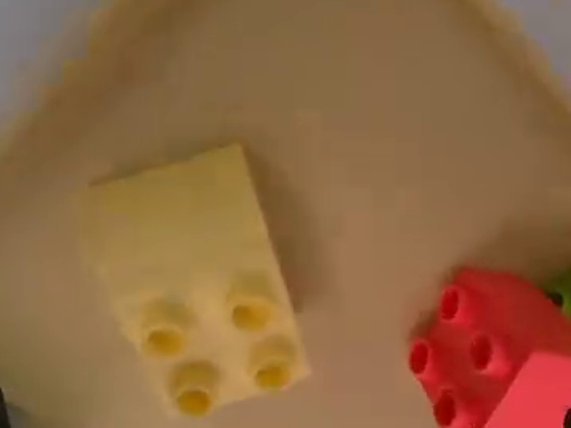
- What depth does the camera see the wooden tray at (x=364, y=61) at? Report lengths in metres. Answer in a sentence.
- In this image, the depth of the wooden tray at (x=364, y=61) is roughly 0.12 metres.
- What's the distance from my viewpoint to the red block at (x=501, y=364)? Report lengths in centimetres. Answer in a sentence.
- Relative to the camera, the red block at (x=501, y=364) sits at a depth of 13 centimetres.
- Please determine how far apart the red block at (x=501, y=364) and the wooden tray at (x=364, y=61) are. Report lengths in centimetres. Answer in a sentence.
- The actual distance between the red block at (x=501, y=364) and the wooden tray at (x=364, y=61) is close to 7 centimetres.
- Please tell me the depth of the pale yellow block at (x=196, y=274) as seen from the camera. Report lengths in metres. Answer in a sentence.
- From where the picture was taken, the pale yellow block at (x=196, y=274) is about 0.12 metres away.
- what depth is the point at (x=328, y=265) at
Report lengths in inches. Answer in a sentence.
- The point at (x=328, y=265) is at a depth of 6 inches.
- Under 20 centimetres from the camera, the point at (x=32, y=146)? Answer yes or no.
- yes
